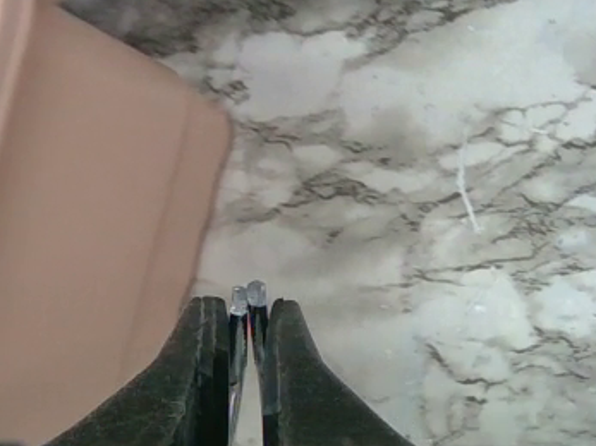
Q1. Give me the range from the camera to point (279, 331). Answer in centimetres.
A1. Depth: 12 cm.

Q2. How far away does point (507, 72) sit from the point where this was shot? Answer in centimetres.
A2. Roughly 27 cm from the viewpoint.

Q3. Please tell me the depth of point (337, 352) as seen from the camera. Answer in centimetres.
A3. Roughly 30 cm.

